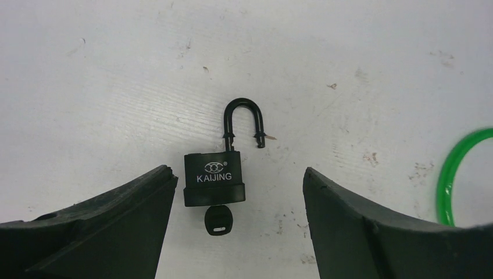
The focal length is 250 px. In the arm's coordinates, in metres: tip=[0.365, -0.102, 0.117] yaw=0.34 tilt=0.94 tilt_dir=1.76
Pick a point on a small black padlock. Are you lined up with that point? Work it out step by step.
Small black padlock: pixel (214, 188)
Where the gripper would land if lowered straight down: (222, 164)
Offset right in the picture ~ -0.008 m
Offset up in the picture ~ -0.022 m
Picture right, in the arm's axes = (cos(yaw), sin(yaw)) = (cos(0.34), sin(0.34)) = (0.943, 0.333)
Picture up, in the arm's axes = (-sin(yaw), cos(yaw)) = (-0.333, 0.943)
Move = offset right * picture right + offset up * picture up = -0.008 * (0.943, 0.333) + (-0.022) * (-0.333, 0.943) = (0.000, -0.023) m
Goal = tip + move = (0.365, -0.102) + (0.000, -0.023) = (0.365, -0.125) m
Distance to move = sqrt(0.000**2 + (-0.023)**2) = 0.023 m
Lined up (within 0.02 m)? 0.023 >= 0.02, so no
